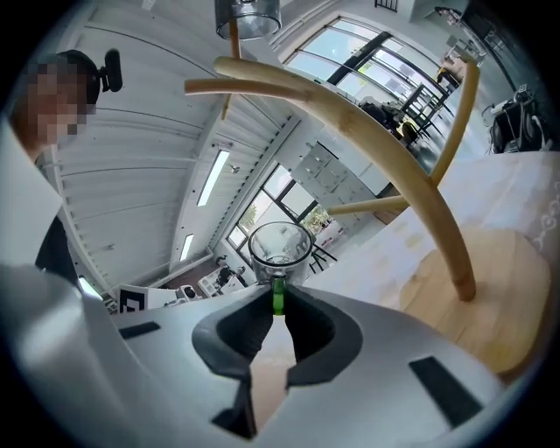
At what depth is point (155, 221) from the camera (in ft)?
6.769

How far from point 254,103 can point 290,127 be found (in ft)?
4.078

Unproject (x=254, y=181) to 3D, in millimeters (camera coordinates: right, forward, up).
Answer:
(-678, 3567, 1122)

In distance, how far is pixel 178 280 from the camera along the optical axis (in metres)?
3.580

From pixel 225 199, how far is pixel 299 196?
209.0 centimetres

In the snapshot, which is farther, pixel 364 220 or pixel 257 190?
pixel 257 190

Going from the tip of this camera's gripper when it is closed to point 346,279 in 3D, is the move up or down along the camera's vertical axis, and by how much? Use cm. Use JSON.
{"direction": "down", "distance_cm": 7.7}

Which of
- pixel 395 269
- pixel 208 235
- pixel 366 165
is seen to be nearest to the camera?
pixel 395 269

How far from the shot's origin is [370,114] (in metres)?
1.621

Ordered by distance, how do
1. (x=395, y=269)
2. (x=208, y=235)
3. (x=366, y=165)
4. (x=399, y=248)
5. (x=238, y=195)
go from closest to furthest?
(x=395, y=269) < (x=399, y=248) < (x=366, y=165) < (x=238, y=195) < (x=208, y=235)

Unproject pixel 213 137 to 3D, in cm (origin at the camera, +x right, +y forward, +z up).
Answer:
(-107.6, 186.3, 140.2)

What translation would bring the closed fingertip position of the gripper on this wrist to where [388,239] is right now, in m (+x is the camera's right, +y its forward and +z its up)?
(0.248, 0.131, 0.015)

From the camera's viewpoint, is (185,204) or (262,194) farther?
(262,194)

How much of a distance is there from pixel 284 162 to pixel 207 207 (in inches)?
91.23

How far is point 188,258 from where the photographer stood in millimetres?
4077

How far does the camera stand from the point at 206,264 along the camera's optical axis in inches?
178.67

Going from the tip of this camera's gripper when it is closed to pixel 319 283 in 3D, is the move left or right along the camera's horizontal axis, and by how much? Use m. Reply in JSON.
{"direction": "right", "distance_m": 0.125}

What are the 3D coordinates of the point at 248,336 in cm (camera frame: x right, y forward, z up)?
(-2.1, 7.3, -7.9)

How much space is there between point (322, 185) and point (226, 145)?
2028mm

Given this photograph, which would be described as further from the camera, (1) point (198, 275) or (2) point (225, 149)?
(1) point (198, 275)

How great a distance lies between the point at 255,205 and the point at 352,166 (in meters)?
2.906

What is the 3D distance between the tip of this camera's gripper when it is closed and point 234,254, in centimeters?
470.8

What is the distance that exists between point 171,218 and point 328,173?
3.392 metres

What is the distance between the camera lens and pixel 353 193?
7.612ft

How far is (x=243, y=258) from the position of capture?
450.8 cm

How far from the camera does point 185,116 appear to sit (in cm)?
124.5

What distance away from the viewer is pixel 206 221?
3.702 m
